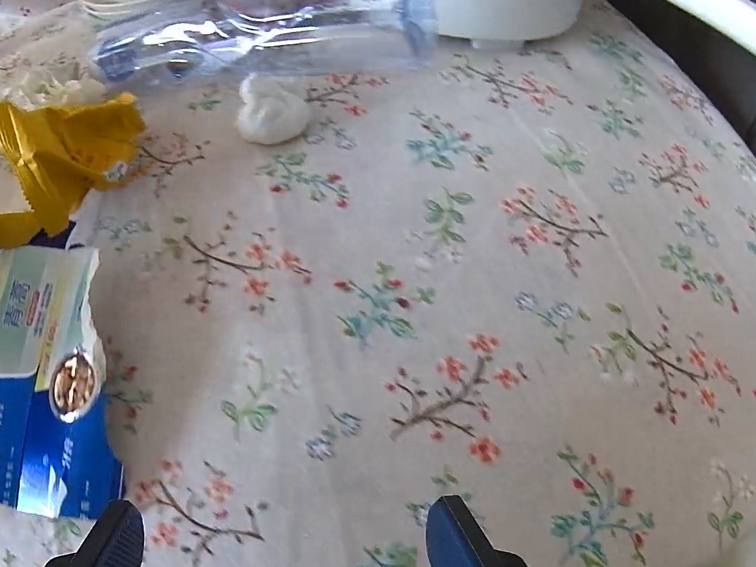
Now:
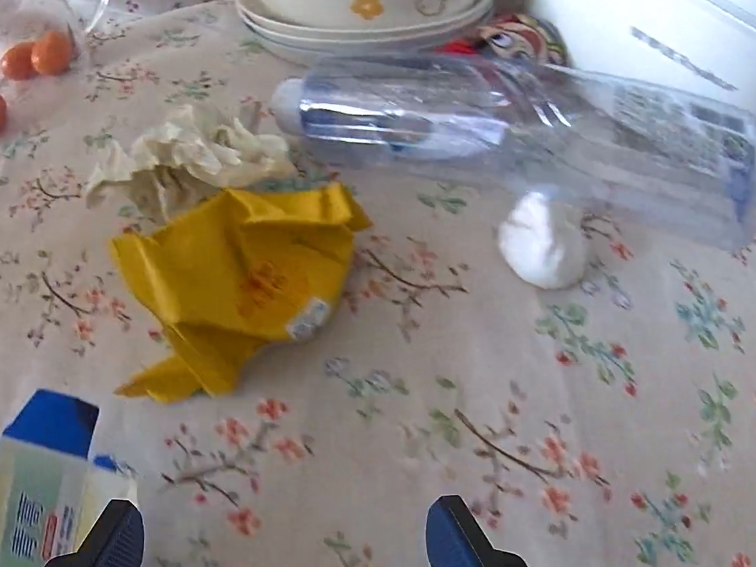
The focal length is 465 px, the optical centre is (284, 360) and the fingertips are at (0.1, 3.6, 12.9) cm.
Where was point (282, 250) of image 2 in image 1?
[88, 140]
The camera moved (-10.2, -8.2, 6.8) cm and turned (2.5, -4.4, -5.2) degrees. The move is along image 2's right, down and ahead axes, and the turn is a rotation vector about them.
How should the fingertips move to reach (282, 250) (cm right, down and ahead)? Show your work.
Match in image 1: (88, 140)
Lens distortion: too large to triangulate
Depth ≈ 18.4 cm
Right of the camera = (x − centre x) × depth ÷ focal length = (282 − 284) × 18.4 ÷ 465 = -0.1 cm
Down from the camera = (y − centre y) × depth ÷ focal length = (250 − 360) × 18.4 ÷ 465 = -4.4 cm
From the fingertips = (right, down, depth) − fingertips = (-0.1, -4.4, 18.4) − (0.1, 3.6, 12.9) = (-0.2, -8.0, 5.5) cm
Would the fingertips close on that exact spot? no
